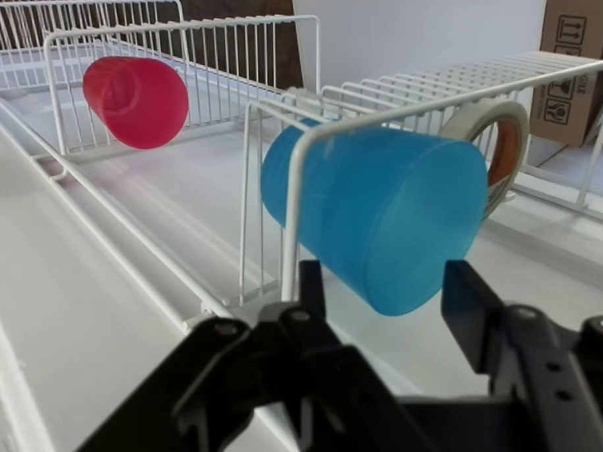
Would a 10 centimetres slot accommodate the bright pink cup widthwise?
yes
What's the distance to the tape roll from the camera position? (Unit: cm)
Close to 31.3 centimetres.
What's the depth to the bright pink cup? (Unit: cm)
I'd estimate 43.5 centimetres.
